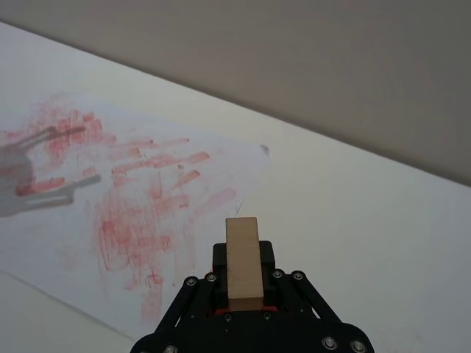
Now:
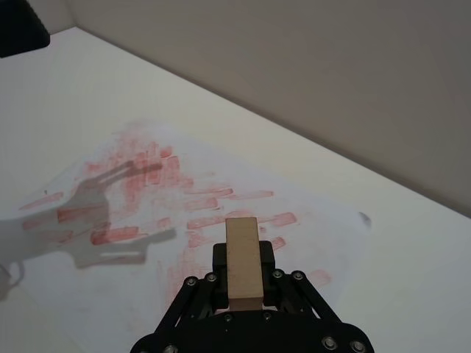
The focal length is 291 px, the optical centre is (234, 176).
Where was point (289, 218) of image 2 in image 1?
[203, 156]
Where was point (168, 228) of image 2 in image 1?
[94, 175]
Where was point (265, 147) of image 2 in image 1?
[181, 106]
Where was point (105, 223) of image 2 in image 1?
[30, 178]
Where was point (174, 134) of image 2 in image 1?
[95, 102]
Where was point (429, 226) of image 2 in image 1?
[314, 149]
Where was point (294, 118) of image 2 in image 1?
[204, 81]
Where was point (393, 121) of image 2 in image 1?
[278, 69]
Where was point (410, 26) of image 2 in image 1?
out of view
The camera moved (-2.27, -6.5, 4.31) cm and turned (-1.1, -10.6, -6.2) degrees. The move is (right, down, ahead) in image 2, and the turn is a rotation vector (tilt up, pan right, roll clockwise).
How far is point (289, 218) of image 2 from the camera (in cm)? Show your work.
Same point in image 1: (203, 156)
Lens distortion: small
Corrected for the turn = (203, 156) rotated by (1.1, 10.6, 6.2) degrees = (260, 150)
Parallax in y = 150 - 218 = -68 px
Pixels from centre = 150 - 176 = -26 px
Depth = (focal length * move down - pixels from centre * move ahead) / parallax = (291 * (-6.5) - (-26) * 4.31) / (-68) = (-1891.5 - (-112.06)) / (-68) = -1779.44 / (-68) = 26.2 cm
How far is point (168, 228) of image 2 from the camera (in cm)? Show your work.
Same point in image 1: (94, 175)
Lens distortion: small
Corrected for the turn = (94, 175) rotated by (1.1, 10.6, 6.2) degrees = (156, 158)
Parallax in y = 158 - 228 = -70 px
Pixels from centre = 158 - 176 = -18 px
Depth = (focal length * move down - pixels from centre * move ahead) / parallax = (291 * (-6.5) - (-18) * 4.31) / (-70) = (-1891.5 - (-77.58)) / (-70) = -1813.92 / (-70) = 25.9 cm
